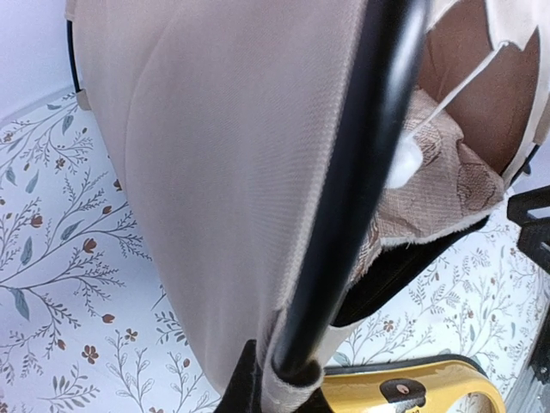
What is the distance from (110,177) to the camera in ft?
0.940

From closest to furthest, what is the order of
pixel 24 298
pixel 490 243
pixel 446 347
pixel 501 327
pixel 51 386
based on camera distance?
pixel 51 386 → pixel 24 298 → pixel 446 347 → pixel 501 327 → pixel 490 243

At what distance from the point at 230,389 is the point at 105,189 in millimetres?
280

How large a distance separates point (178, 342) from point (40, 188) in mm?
227

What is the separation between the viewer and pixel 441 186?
0.777 feet

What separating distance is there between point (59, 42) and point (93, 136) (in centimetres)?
14.5

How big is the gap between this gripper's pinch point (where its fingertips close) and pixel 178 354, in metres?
0.178

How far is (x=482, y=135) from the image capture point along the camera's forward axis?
240 mm

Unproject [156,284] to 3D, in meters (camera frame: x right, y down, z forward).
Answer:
(-0.108, 0.076, 0.252)

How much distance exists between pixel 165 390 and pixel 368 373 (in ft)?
0.637

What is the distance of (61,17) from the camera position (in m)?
0.246

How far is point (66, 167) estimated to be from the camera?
0.278 meters

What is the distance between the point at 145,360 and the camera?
21.7 cm

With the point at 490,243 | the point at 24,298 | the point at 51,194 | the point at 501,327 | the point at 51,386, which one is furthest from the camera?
the point at 490,243

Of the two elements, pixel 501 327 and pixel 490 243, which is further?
pixel 490 243

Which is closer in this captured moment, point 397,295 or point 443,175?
point 443,175

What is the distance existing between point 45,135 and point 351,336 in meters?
0.428

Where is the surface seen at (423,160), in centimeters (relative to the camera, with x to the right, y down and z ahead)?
(13.3, -3.7, 23.3)

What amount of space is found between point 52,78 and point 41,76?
0.018 meters

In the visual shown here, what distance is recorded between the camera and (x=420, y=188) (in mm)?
236

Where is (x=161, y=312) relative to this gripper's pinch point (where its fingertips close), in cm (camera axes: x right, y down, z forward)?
(-10.1, 4.8, 14.7)

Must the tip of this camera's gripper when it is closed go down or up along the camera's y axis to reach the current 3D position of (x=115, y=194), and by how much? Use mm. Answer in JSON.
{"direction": "up", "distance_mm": 60}

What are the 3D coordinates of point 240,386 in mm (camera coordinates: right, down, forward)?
(-8, 47, 65)

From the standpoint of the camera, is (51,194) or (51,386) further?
(51,194)

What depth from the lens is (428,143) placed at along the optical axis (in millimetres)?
230

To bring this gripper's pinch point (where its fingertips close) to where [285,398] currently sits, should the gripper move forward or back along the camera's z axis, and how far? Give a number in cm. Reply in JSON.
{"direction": "back", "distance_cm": 3.6}

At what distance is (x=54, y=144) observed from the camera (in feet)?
0.936
